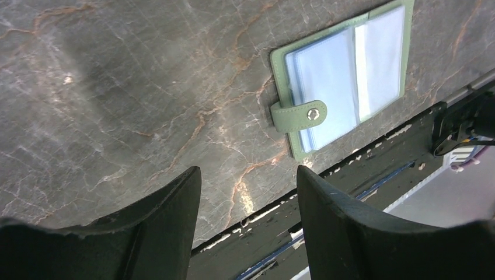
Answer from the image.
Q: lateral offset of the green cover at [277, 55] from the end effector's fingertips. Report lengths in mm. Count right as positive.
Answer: 22
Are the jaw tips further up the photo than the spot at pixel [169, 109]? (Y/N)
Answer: N
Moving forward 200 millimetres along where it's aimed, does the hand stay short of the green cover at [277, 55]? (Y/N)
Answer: N
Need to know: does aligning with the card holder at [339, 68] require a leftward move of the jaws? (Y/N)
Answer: N
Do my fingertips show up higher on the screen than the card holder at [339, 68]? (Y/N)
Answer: N
